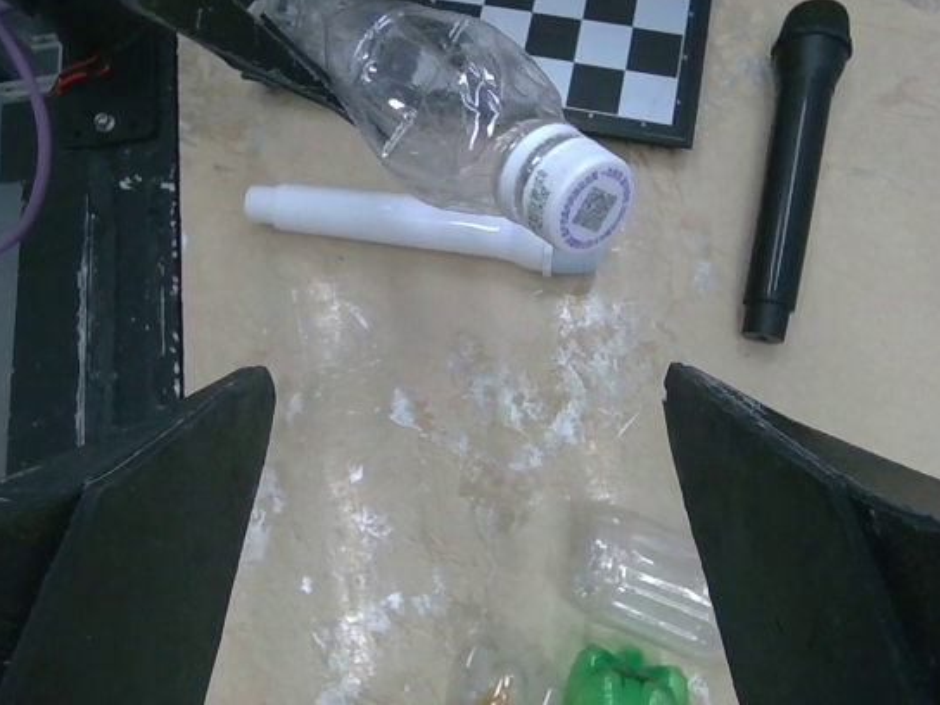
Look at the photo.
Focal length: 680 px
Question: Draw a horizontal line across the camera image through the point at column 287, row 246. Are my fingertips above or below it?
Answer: Below.

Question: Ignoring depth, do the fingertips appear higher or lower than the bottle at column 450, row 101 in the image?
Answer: Lower.

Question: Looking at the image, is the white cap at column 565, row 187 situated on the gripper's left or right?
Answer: right

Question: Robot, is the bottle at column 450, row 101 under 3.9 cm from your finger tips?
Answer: No.

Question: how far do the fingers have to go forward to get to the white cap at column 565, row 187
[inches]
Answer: 2.0

